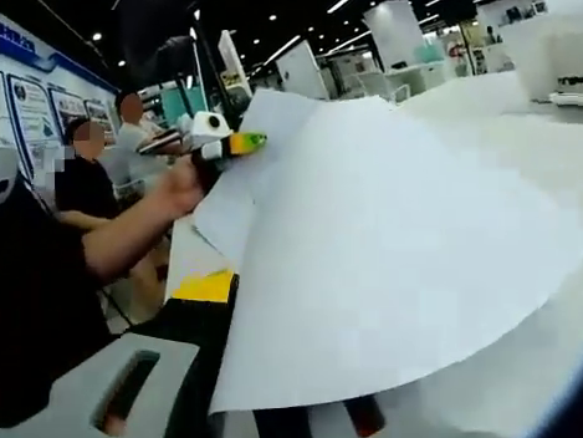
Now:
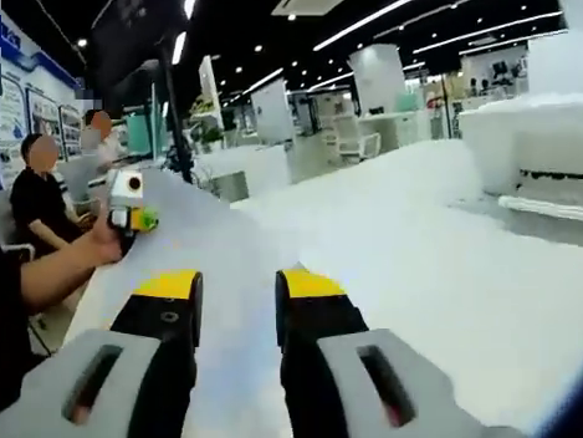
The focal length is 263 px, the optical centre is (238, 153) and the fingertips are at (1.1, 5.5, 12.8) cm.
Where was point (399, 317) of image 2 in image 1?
[532, 187]
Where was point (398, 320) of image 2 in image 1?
[533, 187]
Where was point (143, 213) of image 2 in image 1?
[246, 134]
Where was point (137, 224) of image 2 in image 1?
[239, 147]
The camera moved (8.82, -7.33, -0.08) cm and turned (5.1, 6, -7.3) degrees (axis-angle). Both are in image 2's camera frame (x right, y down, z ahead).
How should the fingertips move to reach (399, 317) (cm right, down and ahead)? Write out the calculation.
Same point in image 1: (532, 187)
Lens distortion: too large to triangulate
Estimated depth ≈ 16.6 cm
Right of the camera ≈ 14.3 cm
Down from the camera ≈ 14.7 cm
From the fingertips = (right, down, depth) − fingertips = (14.3, 14.7, 16.6) − (1.1, 5.5, 12.8) = (13.2, 9.2, 3.8) cm
Would closing now pinch that exact spot? no
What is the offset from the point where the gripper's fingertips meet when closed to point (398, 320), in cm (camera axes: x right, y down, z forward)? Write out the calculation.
Same point in image 1: (533, 187)
Lens distortion: too large to triangulate
Estimated depth ≈ 16.4 cm
Right of the camera ≈ 14.1 cm
Down from the camera ≈ 14.8 cm
From the fingertips = (right, down, depth) − fingertips = (14.1, 14.8, 16.4) − (1.1, 5.5, 12.8) = (13.0, 9.3, 3.6) cm
Would closing now pinch that exact spot? no
